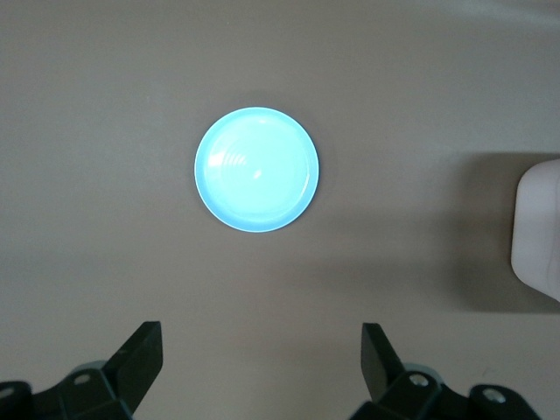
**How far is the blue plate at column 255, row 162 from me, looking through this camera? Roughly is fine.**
51cm

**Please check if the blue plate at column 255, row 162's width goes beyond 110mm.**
yes

